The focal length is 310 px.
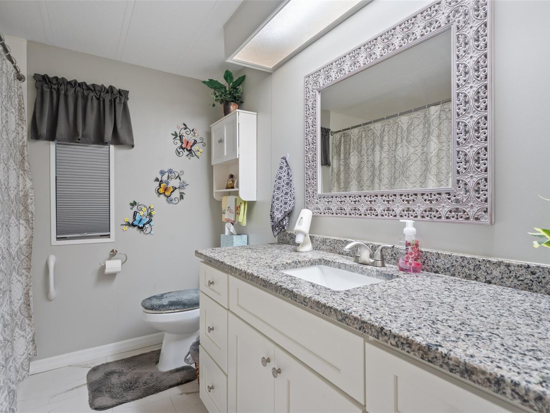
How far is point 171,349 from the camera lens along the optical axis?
7.32ft

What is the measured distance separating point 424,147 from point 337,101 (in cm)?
56

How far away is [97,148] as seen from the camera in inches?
95.6

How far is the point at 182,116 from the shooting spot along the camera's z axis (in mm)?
2750

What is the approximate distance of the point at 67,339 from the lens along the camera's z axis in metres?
2.33

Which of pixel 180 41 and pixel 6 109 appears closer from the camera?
pixel 6 109

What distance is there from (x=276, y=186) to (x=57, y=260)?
68.8 inches

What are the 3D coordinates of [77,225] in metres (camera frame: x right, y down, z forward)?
(-1.50, 0.15, 2.36)

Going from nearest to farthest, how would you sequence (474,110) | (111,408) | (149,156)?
(474,110), (111,408), (149,156)

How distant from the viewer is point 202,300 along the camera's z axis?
1.64m

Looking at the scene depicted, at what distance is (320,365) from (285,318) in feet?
0.58

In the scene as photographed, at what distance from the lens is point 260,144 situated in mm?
2225

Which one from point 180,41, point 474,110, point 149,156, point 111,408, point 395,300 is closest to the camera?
point 395,300

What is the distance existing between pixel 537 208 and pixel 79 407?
2.43 meters

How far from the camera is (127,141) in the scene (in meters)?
2.46

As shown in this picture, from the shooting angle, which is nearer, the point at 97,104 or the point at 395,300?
the point at 395,300

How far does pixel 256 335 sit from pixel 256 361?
9cm

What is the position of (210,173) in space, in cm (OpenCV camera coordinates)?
(-60, -31, 290)

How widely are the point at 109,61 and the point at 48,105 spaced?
0.57 metres

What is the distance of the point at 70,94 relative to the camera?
2.29m

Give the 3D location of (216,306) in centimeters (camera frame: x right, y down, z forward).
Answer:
(-28, 47, 145)

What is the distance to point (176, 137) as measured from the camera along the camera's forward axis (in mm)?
2722

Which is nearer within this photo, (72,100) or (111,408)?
(111,408)
